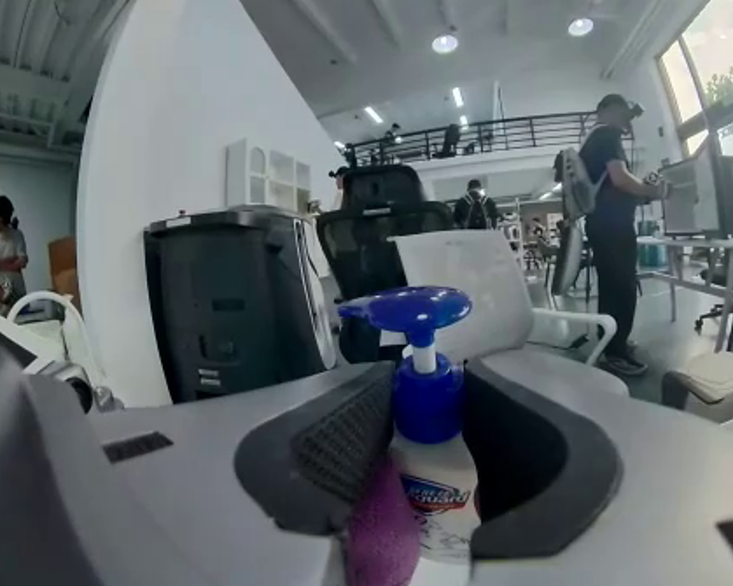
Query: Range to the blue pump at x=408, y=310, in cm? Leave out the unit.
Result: 8.7
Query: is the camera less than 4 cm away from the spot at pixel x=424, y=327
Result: No
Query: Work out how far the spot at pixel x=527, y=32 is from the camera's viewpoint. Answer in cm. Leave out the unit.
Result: 296.7
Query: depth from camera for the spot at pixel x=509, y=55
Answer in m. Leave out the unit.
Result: 3.518
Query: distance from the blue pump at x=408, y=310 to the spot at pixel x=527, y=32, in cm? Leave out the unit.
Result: 656.4
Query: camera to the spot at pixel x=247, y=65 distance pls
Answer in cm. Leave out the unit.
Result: 208.1
